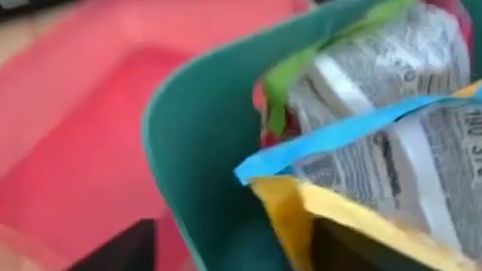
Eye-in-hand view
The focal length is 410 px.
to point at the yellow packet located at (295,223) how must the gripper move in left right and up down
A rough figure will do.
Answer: 16 mm to the right and 3 mm up.
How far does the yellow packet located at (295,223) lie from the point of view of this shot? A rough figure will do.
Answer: Close to 107 mm.
